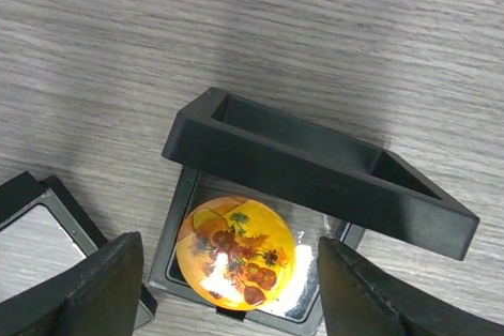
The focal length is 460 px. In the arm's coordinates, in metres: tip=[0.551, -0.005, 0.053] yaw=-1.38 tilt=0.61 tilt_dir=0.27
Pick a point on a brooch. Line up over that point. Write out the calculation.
Brooch: at (236, 266)
Going straight down, the gripper lands at: (228, 233)
Offset right in the image ~ 0.003 m
Offset up in the image ~ -0.012 m
Image right, in the arm's axes = (cos(yaw), sin(yaw)) = (cos(-1.38), sin(-1.38)) = (0.190, -0.982)
Image up, in the arm's axes = (-sin(yaw), cos(yaw)) = (0.982, 0.190)
Move = offset right * image right + offset up * image up = 0.003 * (0.190, -0.982) + (-0.012) * (0.982, 0.190) = (-0.011, -0.005) m
New position = tip + move = (0.551, -0.005) + (-0.011, -0.005) = (0.540, -0.010) m
Length of the move = sqrt((-0.011)**2 + (-0.005)**2) = 0.012 m
Already lined up (within 0.02 m)? 0.012 < 0.02, so yes
